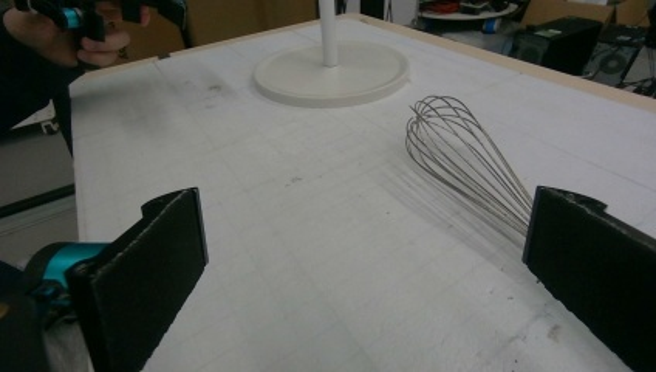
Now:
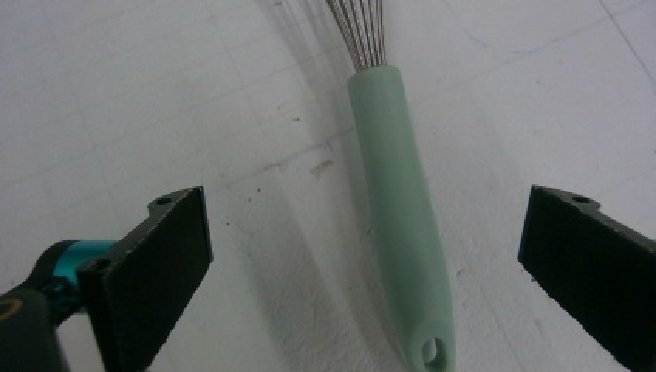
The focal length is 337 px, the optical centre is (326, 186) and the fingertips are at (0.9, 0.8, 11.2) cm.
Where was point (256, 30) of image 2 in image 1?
[445, 244]
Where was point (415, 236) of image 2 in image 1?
out of view
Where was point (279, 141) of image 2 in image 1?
[507, 317]
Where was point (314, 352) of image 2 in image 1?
out of view
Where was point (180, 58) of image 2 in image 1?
[401, 270]
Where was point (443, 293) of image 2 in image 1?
out of view
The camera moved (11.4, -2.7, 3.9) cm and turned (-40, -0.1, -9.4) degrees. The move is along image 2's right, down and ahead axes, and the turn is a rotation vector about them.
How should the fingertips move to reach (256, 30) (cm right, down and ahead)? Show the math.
Same point in image 1: (445, 244)
Lens distortion: small
Without the rotation = (445, 244) rotated by (40, 0.1, 9.4) degrees = (469, 14)
Shift in x = 469 - 256 = 213 px
Pixels from centre = 469 - 326 = 143 px
Depth = (focal length × move right - pixels from centre × move ahead) / shift = (337 × 11.4 - 143 × 3.9) / 213 = (3841.8 - 557.7) / 213 = 3284.1 / 213 = 15.4 cm
Right of the camera = (x - centre x) × depth / focal length = (256 - 326) × 15.4 / 337 = -3.2 cm
Down from the camera = (y - centre y) × depth / focal length = (30 - 186) × 15.4 / 337 = -7.1 cm
From the fingertips = (right, down, depth) - fingertips = (-3.2, -7.1, 15.4) - (0.9, 0.8, 11.2) = (-4.1, -7.9, 4.2) cm
If I closed now, would that point be between the fingertips? no
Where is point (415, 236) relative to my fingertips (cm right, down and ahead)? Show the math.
Same point in image 1: out of view, so can't triangulate
Depth by eye ≈ 12.3 cm
Right of the camera = (x - centre x) × depth / focal length = (415 - 326) × 12.3 / 337 = 3.2 cm
Down from the camera = (y - centre y) × depth / focal length = (236 - 186) × 12.3 / 337 = 1.8 cm
From the fingertips = (right, down, depth) - fingertips = (3.2, 1.8, 12.3) - (0.9, 0.8, 11.2) = (2.3, 1.0, 1.1) cm
If I closed now, would that point be between the fingertips? maybe
